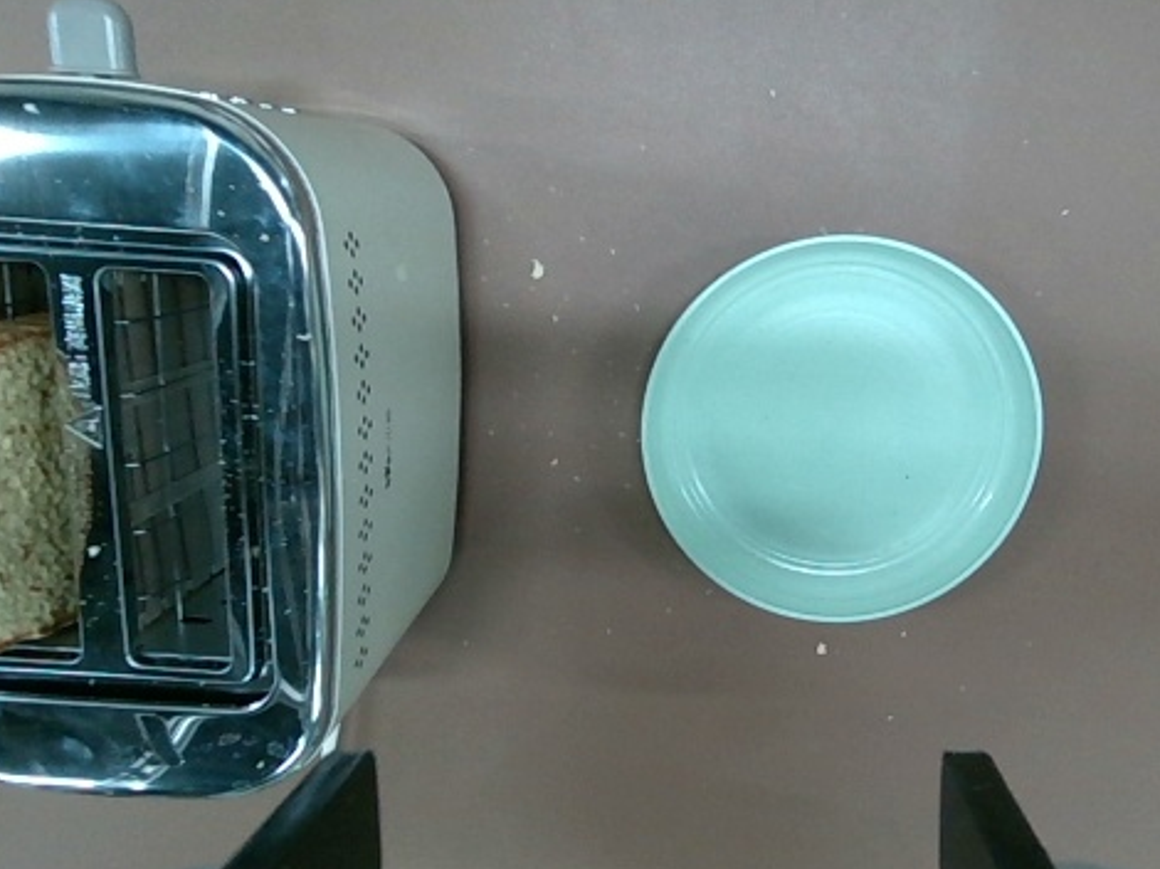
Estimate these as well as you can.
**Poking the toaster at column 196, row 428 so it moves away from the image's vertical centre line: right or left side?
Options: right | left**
right

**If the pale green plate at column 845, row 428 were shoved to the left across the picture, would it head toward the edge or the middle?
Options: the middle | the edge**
the middle

